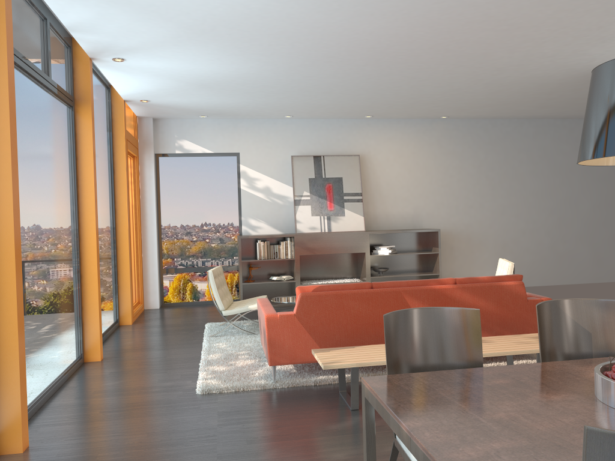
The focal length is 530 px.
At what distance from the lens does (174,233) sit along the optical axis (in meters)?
9.02

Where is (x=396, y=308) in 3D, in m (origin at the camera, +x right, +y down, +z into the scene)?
(0.76, 0.70, 4.55)

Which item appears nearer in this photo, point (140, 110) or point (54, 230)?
point (54, 230)

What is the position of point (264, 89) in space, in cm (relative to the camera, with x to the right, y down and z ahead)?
(-57, -181, 709)

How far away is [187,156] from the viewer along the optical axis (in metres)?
9.01

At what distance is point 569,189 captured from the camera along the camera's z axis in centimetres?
1012

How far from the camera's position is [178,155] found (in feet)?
29.5

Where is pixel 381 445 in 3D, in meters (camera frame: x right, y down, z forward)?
(0.45, 1.36, 3.29)

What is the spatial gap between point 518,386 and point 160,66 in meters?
5.08

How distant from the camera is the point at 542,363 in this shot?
8.14 feet

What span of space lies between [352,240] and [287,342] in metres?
4.45

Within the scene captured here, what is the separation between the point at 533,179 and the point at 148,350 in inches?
299

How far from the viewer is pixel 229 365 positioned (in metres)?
5.11

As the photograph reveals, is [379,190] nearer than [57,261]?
No

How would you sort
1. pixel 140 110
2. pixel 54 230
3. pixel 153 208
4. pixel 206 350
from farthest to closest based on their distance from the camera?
pixel 153 208, pixel 140 110, pixel 206 350, pixel 54 230

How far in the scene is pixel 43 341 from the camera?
4.38 meters

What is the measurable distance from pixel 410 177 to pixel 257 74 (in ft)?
13.8

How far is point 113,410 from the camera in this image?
4.05 metres

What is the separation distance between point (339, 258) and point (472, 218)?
2.83m

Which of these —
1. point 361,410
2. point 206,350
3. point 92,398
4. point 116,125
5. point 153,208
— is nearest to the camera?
point 361,410

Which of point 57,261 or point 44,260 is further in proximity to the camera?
point 57,261

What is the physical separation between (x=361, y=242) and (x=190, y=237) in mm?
2898

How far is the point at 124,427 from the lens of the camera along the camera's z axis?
3725 mm
